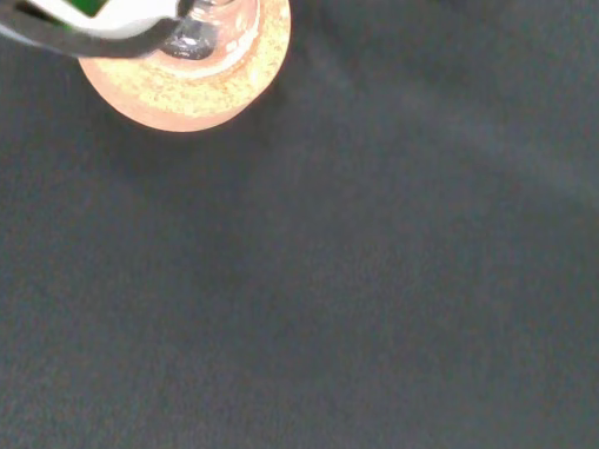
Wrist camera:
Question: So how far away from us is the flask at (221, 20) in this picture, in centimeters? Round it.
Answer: ~26 centimeters

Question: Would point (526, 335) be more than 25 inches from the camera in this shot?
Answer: no

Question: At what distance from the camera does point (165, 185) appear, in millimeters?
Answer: ~286 millimeters

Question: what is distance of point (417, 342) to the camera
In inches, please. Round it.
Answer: ~12 inches

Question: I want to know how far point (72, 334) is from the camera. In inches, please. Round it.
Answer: ~11 inches

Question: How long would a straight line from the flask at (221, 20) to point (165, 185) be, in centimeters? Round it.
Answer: ~7 centimeters

